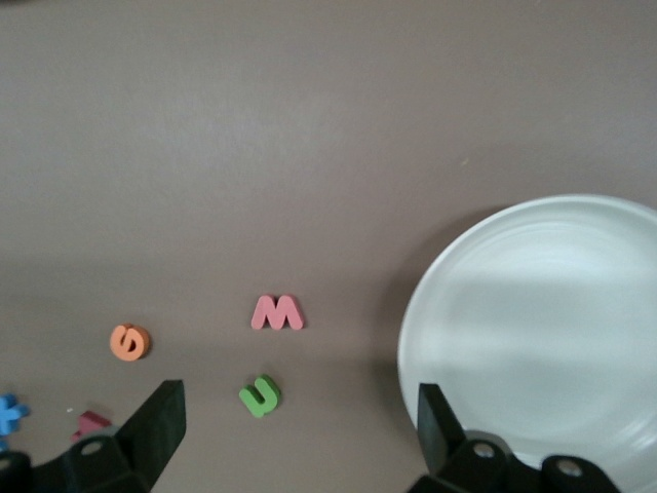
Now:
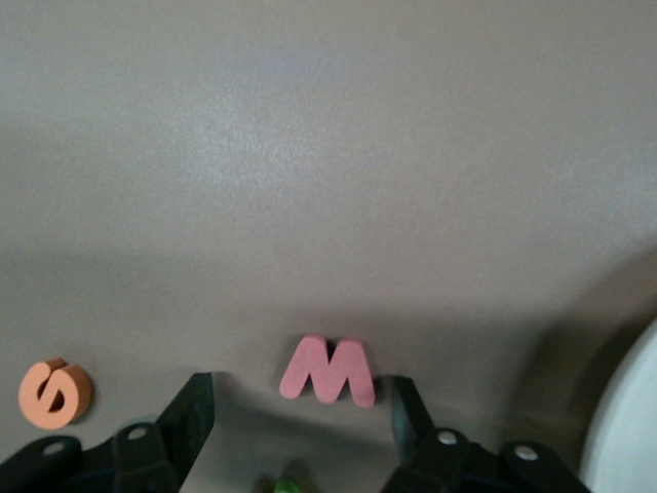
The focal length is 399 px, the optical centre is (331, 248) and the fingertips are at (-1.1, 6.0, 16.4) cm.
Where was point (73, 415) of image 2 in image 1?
[141, 352]
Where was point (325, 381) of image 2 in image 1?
[275, 318]
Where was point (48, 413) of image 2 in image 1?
[128, 352]
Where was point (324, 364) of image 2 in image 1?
[273, 309]
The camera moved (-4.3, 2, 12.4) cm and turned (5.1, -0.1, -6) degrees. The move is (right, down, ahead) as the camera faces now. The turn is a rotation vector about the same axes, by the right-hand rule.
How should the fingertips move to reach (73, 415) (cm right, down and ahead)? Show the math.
Match in image 1: (141, 352)
Lens distortion: small
Corrected for the turn = (141, 352) rotated by (-5.1, 0.1, 6) degrees = (125, 370)
Disparity in x = 125 - 73 = 52 px
Pixels from centre = 125 - 331 = -206 px
Depth = (focal length * move right - pixels from centre * move ahead) / disparity = (399 * (-4.3) - (-206) * 12.4) / 52 = (-1715.7 - (-2554.4)) / 52 = 838.7 / 52 = 16.1 cm
Right of the camera: about -10.6 cm
Down from the camera: about 6.8 cm
Offset = (right, down, depth) - fingertips = (-10.6, 6.8, 16.1) - (-1.1, 6.0, 16.4) = (-9.5, 0.8, -0.3) cm
Between the fingers? no
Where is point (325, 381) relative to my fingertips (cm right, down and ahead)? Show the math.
Match in image 1: (275, 318)
Lens distortion: small
Corrected for the turn = (275, 318) rotated by (-5.1, 0.1, 6) degrees = (266, 349)
Disparity in x = 266 - 325 = -59 px
Pixels from centre = 266 - 331 = -65 px
Depth = (focal length * move right - pixels from centre * move ahead) / disparity = (399 * (-4.3) - (-65) * 12.4) / (-59) = (-1715.7 - (-806)) / (-59) = -909.7 / (-59) = 15.4 cm
Right of the camera = (x - centre x) * depth / focal length = (325 - 331) * 15.4 / 399 = -0.2 cm
Down from the camera = (y - centre y) * depth / focal length = (381 - 248) * 15.4 / 399 = 5.1 cm
Offset = (right, down, depth) - fingertips = (-0.2, 5.1, 15.4) - (-1.1, 6.0, 16.4) = (0.9, -0.9, -1.0) cm
Between the fingers? yes
